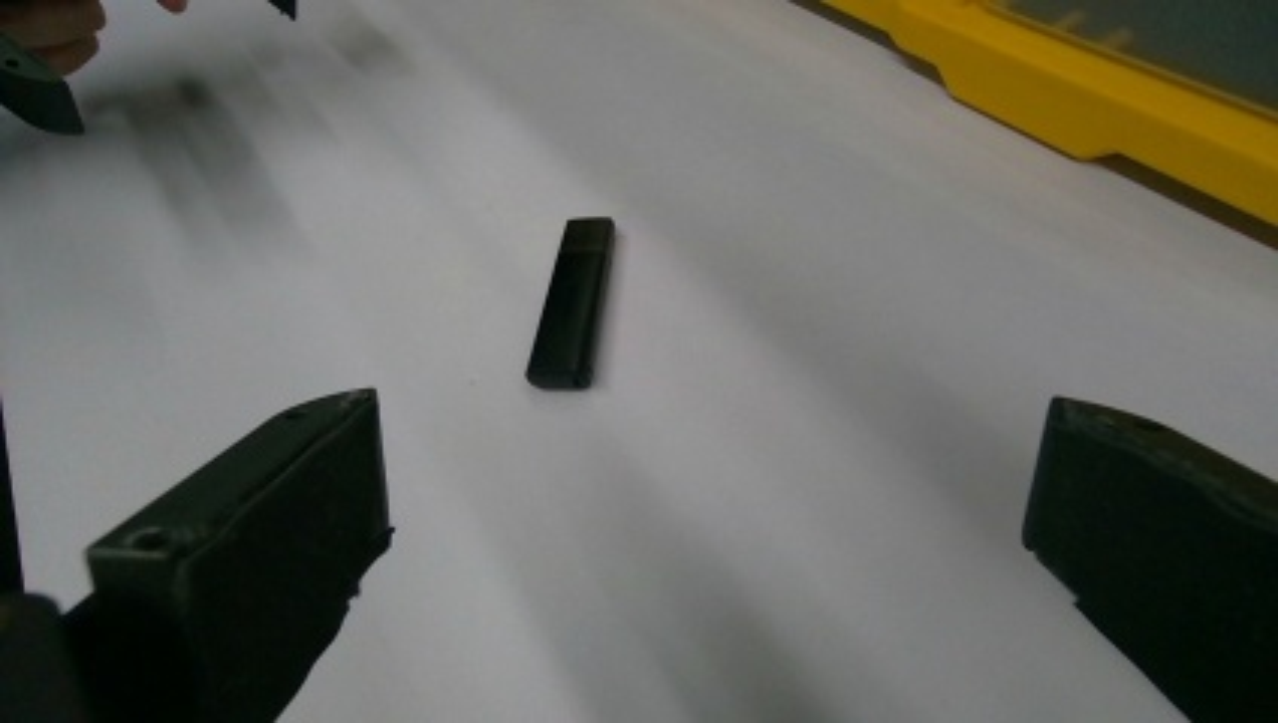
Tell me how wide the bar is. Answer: 18 millimeters.
